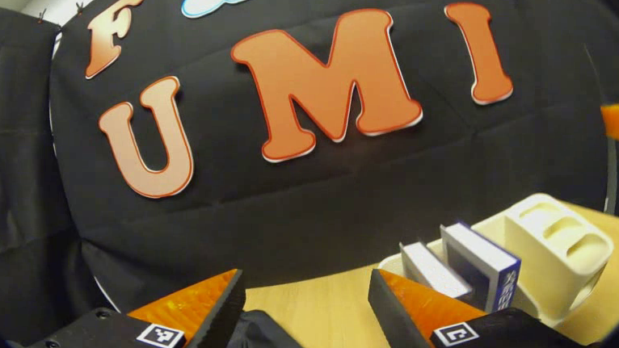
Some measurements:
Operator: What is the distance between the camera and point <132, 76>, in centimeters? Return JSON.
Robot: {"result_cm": 53.6}
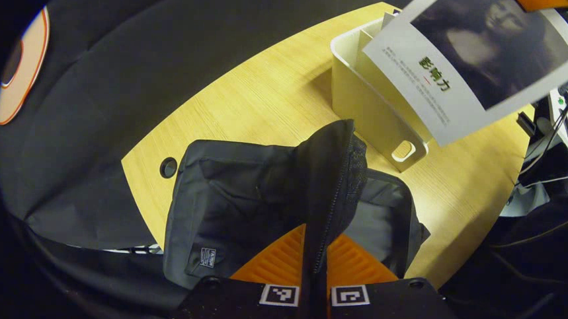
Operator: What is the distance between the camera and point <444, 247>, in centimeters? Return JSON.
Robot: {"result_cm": 31.5}
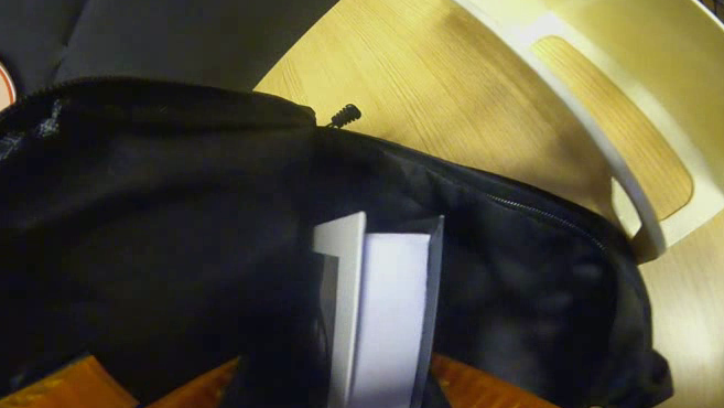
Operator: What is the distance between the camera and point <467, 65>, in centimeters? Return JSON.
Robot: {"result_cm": 28.5}
